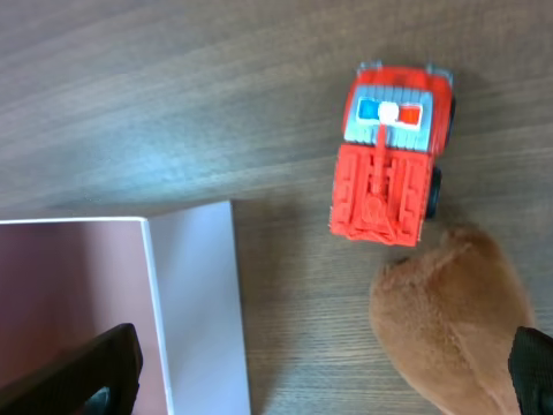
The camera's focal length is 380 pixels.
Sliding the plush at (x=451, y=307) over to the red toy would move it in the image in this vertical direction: up.
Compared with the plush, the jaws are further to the left in the image.
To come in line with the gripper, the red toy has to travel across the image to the left.
